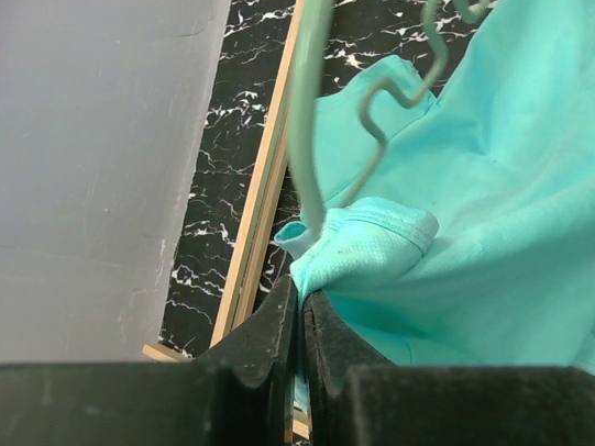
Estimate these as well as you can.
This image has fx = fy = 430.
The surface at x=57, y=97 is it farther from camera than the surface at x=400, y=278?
Yes.
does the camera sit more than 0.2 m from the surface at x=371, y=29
Yes.
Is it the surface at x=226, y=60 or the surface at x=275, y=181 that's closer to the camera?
surface at x=275, y=181
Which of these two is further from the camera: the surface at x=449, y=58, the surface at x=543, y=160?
surface at x=449, y=58
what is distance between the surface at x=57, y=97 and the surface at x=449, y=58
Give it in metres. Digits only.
0.402
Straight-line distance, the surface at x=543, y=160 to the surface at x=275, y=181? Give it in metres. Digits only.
0.259
